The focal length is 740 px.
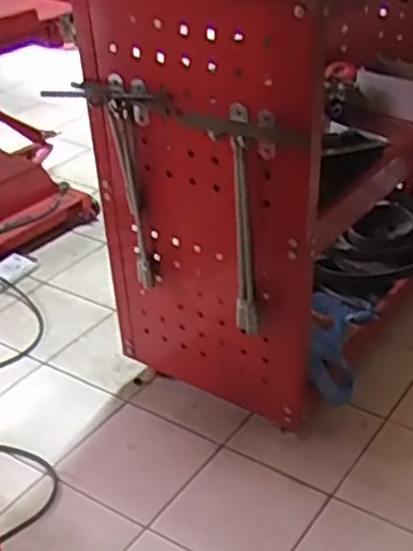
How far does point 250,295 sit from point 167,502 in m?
0.36

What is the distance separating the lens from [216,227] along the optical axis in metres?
1.05

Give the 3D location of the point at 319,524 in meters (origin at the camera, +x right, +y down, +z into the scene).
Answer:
(0.168, 0.372, 1.063)

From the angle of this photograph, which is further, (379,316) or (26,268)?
(26,268)

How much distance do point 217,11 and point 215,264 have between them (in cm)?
35.3

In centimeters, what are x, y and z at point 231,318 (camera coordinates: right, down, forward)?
(3.9, 6.7, 112.6)

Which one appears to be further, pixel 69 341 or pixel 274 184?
pixel 69 341

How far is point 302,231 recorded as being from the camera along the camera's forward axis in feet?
3.20

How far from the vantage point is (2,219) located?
1.73 m

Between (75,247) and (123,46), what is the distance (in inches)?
34.12

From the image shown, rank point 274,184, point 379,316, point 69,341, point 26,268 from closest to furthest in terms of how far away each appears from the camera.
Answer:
point 274,184 → point 379,316 → point 69,341 → point 26,268

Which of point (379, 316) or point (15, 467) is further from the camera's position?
point (379, 316)

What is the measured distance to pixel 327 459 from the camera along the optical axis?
1173mm

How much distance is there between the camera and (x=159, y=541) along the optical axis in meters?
1.06

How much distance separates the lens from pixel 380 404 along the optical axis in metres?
1.26

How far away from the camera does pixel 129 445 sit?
1227 mm

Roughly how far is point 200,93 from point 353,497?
637mm

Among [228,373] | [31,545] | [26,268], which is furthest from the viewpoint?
[26,268]

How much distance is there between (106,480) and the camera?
1.17m

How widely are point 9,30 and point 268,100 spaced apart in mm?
845

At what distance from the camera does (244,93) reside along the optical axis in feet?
3.00

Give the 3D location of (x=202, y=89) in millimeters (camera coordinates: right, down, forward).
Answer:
(-3, -228, 945)

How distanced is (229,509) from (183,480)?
9.7cm
